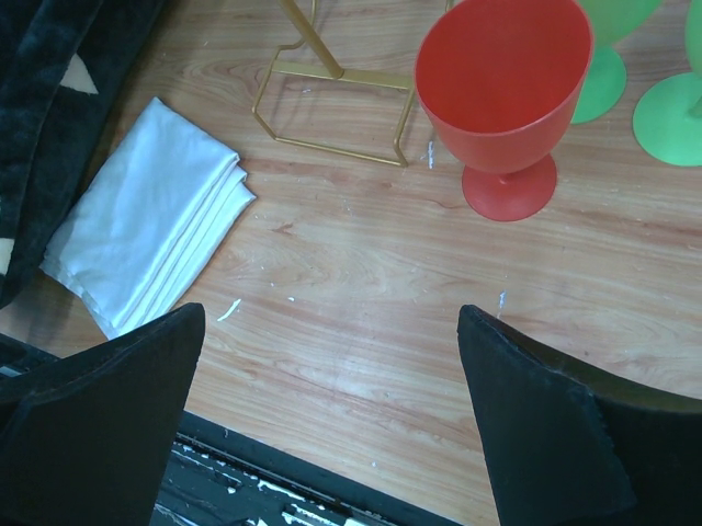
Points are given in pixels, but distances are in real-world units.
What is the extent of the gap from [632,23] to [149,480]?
30.9 centimetres

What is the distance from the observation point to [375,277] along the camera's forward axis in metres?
0.385

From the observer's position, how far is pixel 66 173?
1.573ft

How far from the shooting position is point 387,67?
417 mm

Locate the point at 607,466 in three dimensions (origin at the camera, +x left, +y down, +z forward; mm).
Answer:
(-40, 32, 66)

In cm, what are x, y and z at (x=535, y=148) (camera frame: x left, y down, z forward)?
(-9.7, -5.8, 22.0)

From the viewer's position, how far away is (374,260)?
388 mm

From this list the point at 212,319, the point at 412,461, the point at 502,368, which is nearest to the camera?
the point at 502,368

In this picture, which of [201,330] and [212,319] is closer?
[201,330]

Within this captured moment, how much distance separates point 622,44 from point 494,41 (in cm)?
18.2

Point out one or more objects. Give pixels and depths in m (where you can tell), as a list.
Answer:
- table (362, 275): 0.390 m
- red glass (504, 89)

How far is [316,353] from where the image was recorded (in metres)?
0.393

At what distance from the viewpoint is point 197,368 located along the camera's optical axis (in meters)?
0.435

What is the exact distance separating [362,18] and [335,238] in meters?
0.233

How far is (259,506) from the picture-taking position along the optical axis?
1.273 ft

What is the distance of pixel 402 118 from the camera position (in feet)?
1.145

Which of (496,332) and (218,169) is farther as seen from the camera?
(218,169)

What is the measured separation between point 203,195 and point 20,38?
0.215 m
